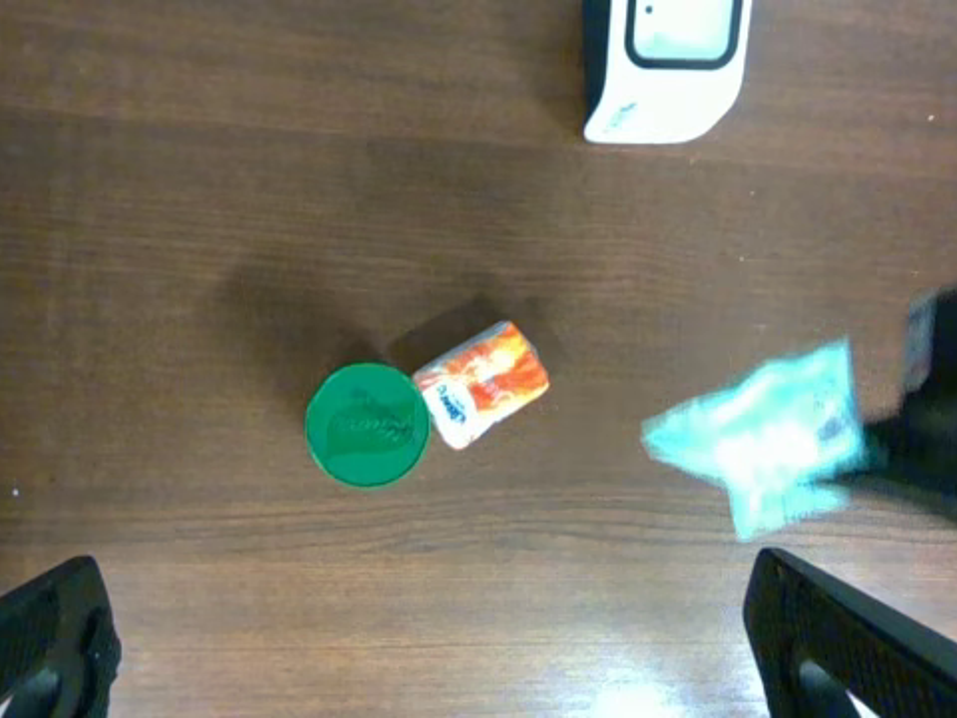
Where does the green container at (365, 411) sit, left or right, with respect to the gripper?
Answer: Relative to the end effector, the green container at (365, 411) falls on the left.
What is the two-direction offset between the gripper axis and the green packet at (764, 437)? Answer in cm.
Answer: The in-plane displacement from the gripper axis to the green packet at (764, 437) amounts to 13.8 centimeters right and 7.4 centimeters down.
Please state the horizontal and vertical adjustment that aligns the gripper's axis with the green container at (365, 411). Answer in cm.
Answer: The sideways and vertical offset from the gripper's axis to the green container at (365, 411) is 3.5 centimeters left and 10.2 centimeters down.
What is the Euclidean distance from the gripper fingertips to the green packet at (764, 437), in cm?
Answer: The distance from the fingertips to the green packet at (764, 437) is 22.0 centimeters.
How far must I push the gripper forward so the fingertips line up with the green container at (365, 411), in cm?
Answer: The gripper's remaining advance to be level with the green container at (365, 411) is 22.2 centimeters.
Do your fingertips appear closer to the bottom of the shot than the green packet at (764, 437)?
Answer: Yes.
